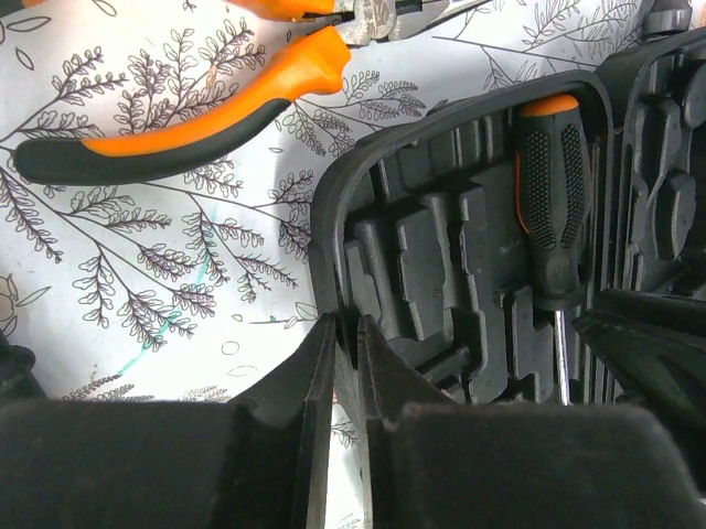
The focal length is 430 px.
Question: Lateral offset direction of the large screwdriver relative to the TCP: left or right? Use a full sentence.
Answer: In the photo, the large screwdriver is found to the right of the gripper.

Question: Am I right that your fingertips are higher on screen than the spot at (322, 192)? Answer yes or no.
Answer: No.

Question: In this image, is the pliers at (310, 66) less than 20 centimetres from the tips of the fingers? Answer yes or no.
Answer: Yes.

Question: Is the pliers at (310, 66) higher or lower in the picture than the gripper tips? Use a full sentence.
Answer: The pliers at (310, 66) is higher in the picture.

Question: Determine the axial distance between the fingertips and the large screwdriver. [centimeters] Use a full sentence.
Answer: Along where the gripper points, the separation between its tips and the large screwdriver is 5.6 centimetres.

